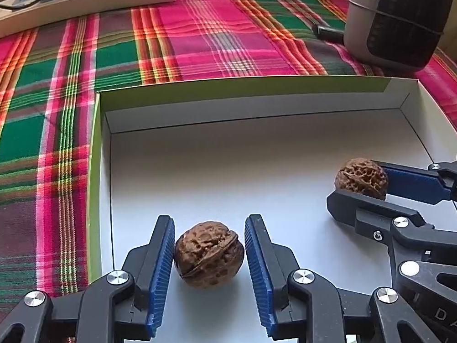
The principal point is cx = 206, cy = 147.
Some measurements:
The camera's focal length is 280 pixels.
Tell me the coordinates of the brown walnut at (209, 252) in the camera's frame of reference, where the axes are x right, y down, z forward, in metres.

(0.000, 0.040, 0.106)

